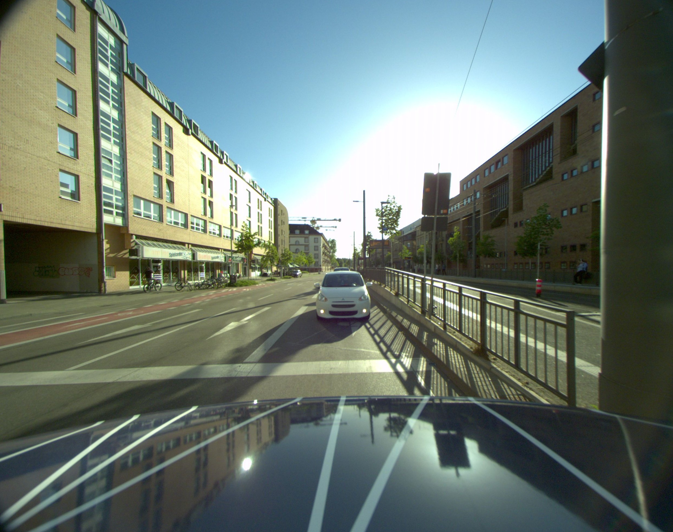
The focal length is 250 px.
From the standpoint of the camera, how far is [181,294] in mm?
19722

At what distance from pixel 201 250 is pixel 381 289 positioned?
26437 millimetres

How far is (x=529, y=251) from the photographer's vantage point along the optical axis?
3126 centimetres

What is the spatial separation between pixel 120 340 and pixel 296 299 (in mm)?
8317

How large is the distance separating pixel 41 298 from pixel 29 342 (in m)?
12.8

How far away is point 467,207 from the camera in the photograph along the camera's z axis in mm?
53449

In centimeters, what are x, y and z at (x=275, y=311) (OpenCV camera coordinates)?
(-249, 188, 1027)

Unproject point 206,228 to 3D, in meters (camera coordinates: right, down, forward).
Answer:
(-16.58, -4.79, 32.32)

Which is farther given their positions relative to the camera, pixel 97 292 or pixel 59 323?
pixel 97 292

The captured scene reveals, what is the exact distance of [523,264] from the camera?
119ft

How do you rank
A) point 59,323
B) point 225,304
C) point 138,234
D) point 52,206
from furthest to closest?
point 138,234, point 52,206, point 225,304, point 59,323

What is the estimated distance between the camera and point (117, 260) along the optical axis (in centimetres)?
2039

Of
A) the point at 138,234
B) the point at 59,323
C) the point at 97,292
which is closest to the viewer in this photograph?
the point at 59,323

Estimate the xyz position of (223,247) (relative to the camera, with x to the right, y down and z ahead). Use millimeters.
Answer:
(-16296, -2684, 36518)

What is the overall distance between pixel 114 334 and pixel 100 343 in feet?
3.67

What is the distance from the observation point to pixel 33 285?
1844 cm

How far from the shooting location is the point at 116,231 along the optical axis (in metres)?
20.4

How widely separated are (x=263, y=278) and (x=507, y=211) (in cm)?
4541

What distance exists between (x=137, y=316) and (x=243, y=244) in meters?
20.4

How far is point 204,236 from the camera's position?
31.7 m

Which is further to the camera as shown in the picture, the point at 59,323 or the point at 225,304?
the point at 225,304

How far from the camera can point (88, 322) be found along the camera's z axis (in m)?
9.25
